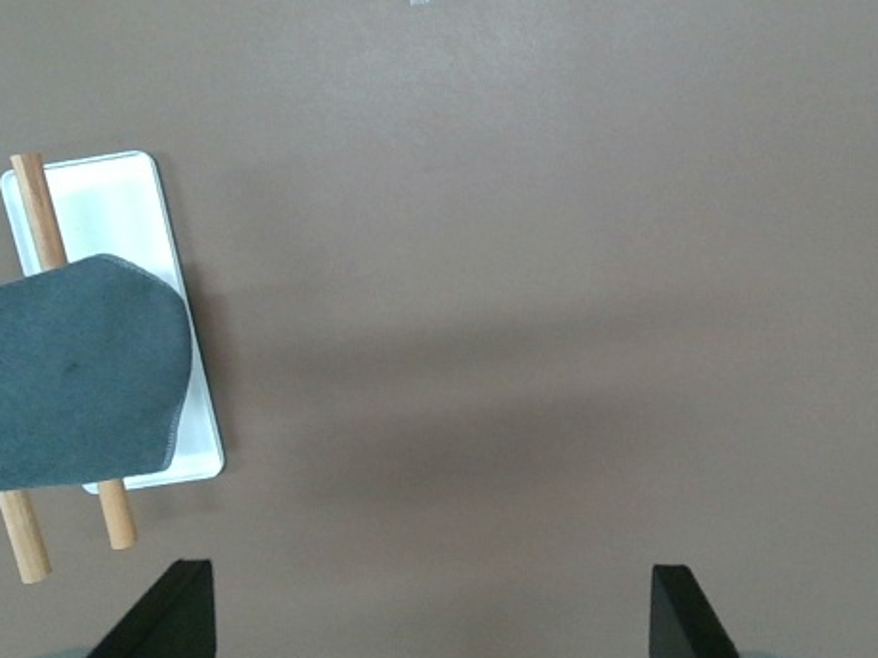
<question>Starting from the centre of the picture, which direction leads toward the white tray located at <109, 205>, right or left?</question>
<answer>left</answer>
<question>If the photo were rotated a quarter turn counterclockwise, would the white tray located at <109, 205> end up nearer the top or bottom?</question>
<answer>bottom</answer>
